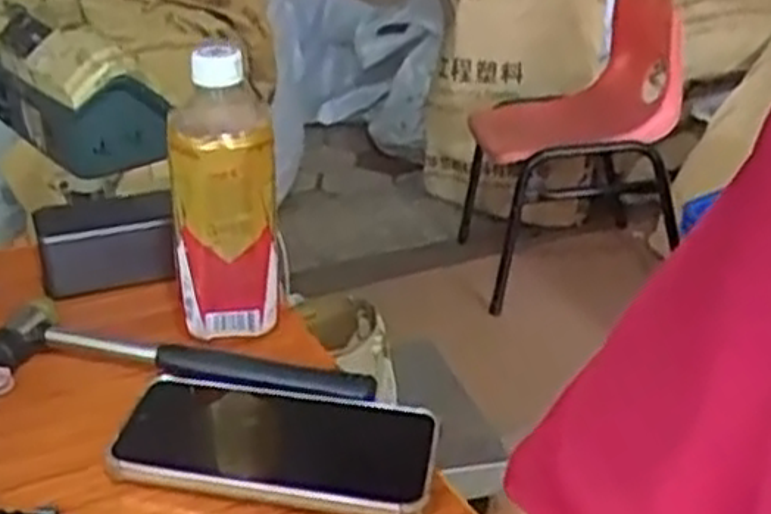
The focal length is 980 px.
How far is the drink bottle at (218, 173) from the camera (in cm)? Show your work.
Endpoints: (212, 40), (234, 338)
Real size ≈ 19.2 cm
Apparent size = √((234 − 212)² + (338 − 40)²) = 299 px
Depth = focal length × real size / apparent size = 980 × 19.2 / 299 = 62.9 cm
